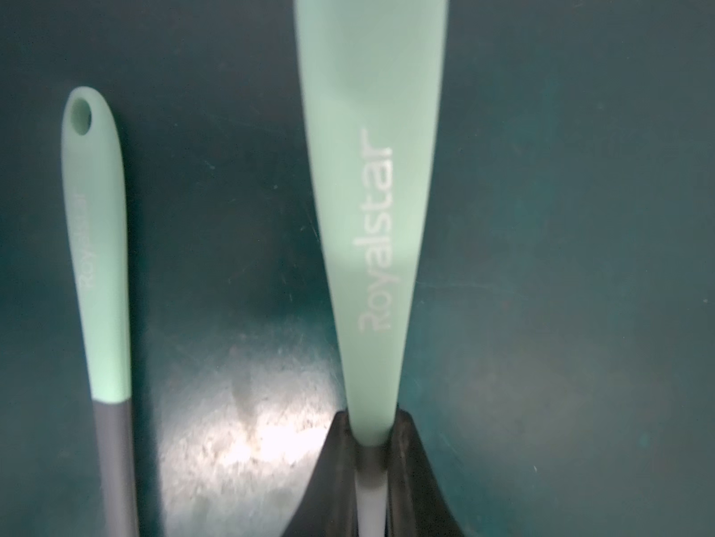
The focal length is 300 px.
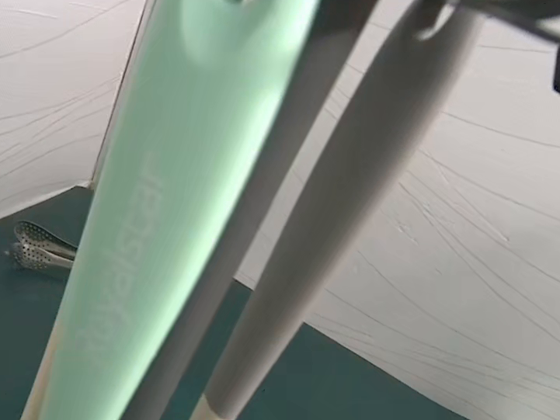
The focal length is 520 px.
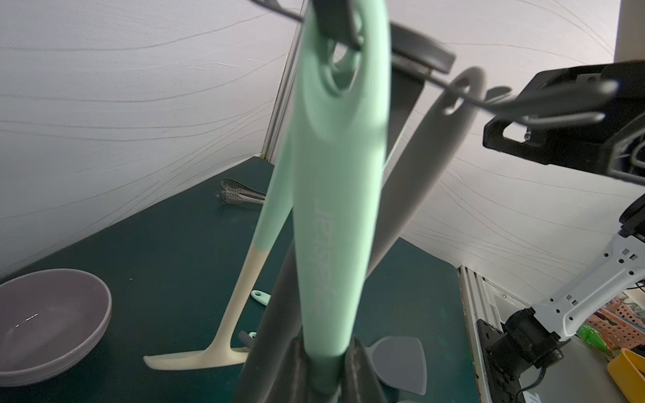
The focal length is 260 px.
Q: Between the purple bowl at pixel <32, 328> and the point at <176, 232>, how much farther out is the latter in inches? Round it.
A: 8
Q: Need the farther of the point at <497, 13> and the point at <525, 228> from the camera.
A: point at <525, 228>
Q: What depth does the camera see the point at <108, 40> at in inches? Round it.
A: 13
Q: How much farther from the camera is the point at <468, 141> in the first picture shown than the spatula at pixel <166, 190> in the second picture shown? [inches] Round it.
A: 3
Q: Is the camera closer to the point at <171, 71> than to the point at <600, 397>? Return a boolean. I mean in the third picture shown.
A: true
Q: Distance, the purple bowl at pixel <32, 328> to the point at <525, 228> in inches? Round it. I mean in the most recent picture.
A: 39
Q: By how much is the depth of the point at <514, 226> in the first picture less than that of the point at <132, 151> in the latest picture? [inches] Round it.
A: 11
